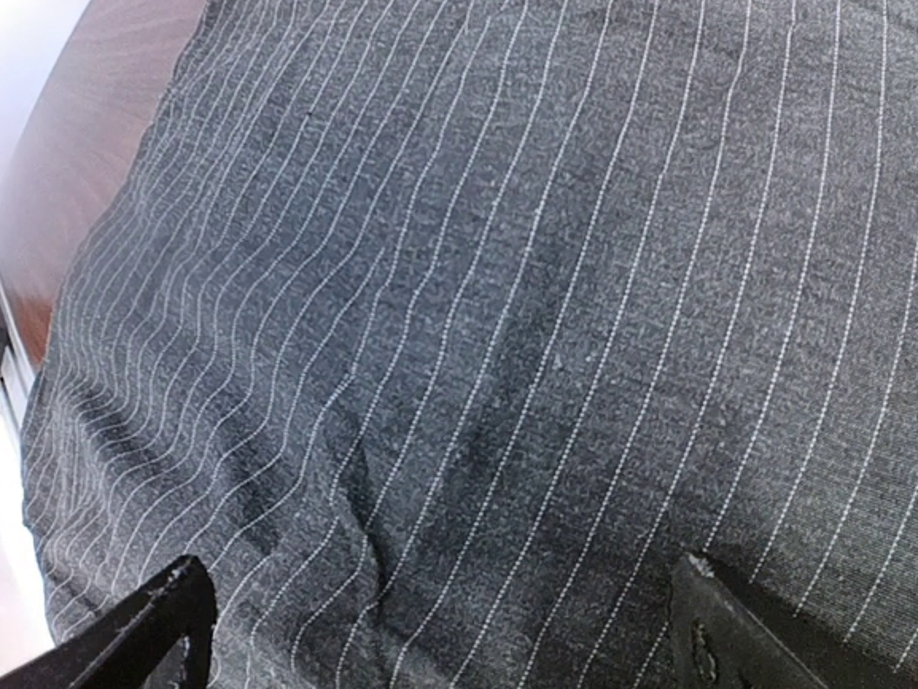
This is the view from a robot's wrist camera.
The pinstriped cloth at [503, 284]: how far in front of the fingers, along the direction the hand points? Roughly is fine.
5 cm
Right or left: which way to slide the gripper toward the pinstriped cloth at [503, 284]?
Right
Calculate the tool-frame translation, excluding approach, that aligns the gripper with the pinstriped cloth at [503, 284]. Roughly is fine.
1 cm to the right, then 5 cm up
